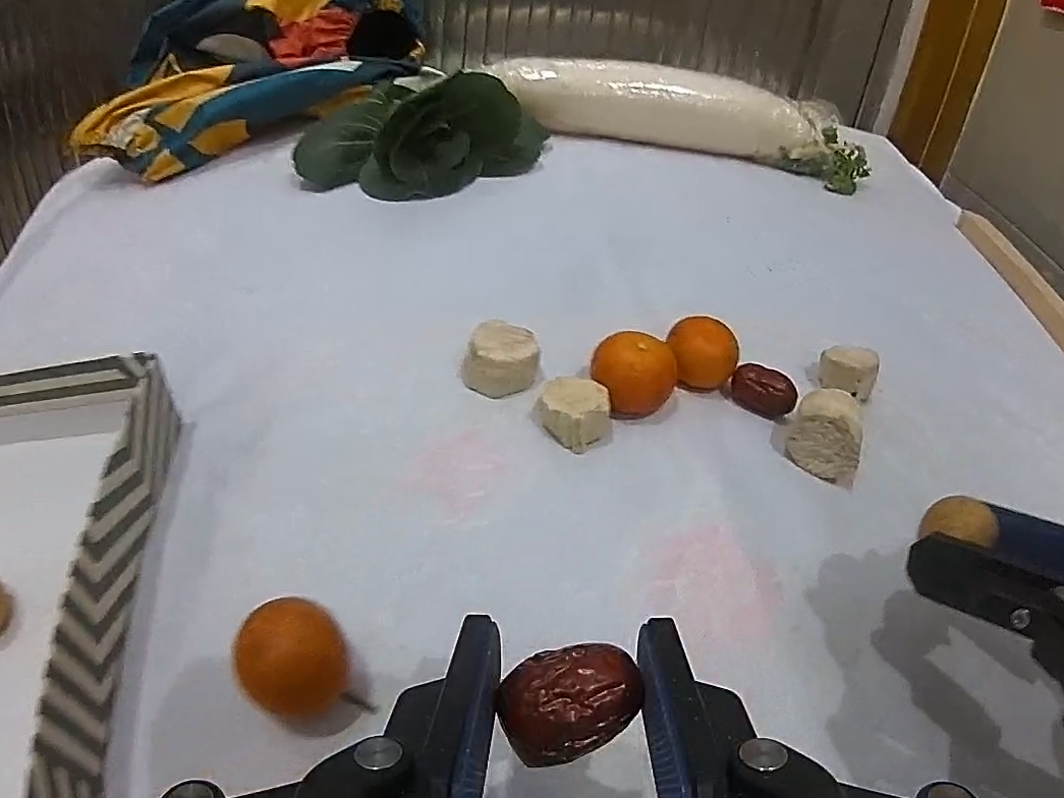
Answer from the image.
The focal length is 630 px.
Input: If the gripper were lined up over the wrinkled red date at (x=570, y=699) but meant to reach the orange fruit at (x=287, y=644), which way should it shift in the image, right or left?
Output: left
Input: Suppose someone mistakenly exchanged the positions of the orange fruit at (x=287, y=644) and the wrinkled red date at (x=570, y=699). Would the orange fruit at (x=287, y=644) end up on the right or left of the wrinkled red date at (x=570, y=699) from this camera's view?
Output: right
